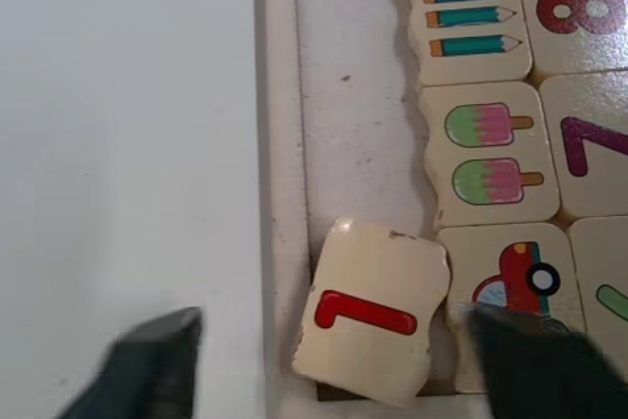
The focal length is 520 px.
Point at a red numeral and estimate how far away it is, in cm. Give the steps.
Position in the image: (335, 302)
Endpoints: (318, 308), (414, 316)
Apparent size = sqrt((414 - 318)**2 + (316 - 308)**2) = 96 px
Real size ~ 2.0 cm
Distance from the camera = focal length * real size / apparent size = 520 * 2.0 / 96 = 10.8 cm
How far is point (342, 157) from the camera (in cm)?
12.3
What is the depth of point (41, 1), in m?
0.14
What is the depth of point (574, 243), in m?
0.11
